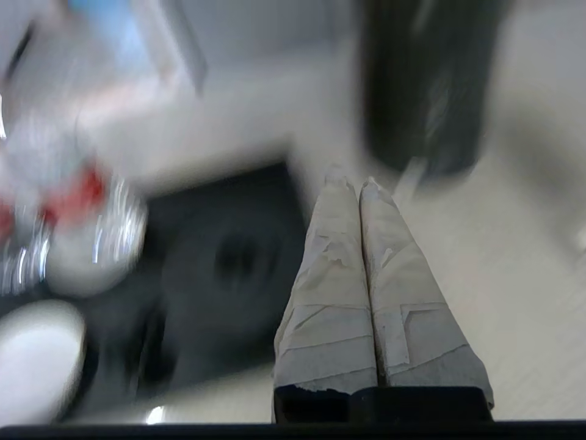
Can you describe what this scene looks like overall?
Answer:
This is a motion-blurred view looking down at a pale surface, with two gripper fingers wrapped in light-coloured tape in the foreground. On the left is a flat black area with shiny clear items showing some red, and a round white object near the edge. A dark upright object stands towards the top.
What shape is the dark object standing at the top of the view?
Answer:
Roughly cylindrical
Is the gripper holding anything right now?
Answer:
No, nothing visible between its fingers
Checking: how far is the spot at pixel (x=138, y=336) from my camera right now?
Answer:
about 326 mm
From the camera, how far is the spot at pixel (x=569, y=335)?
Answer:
about 261 mm
